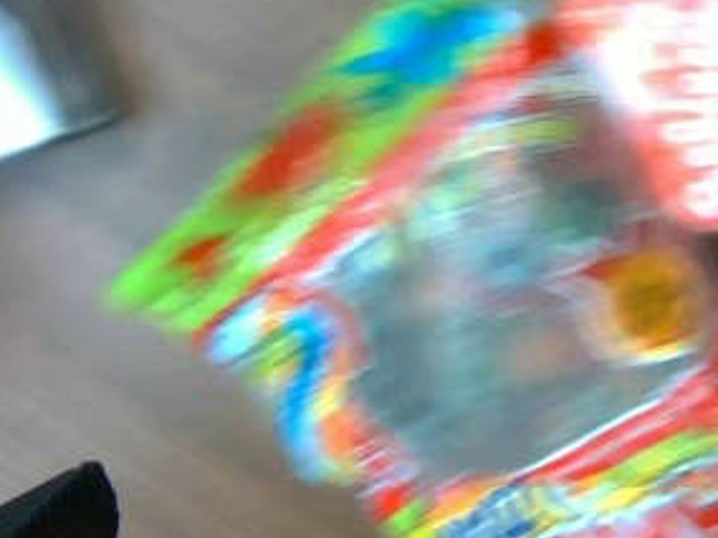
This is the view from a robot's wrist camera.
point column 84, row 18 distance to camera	234 mm
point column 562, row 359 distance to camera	166 mm
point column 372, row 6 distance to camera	200 mm
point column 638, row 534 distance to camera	193 mm
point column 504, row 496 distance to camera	206 mm
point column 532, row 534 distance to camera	206 mm
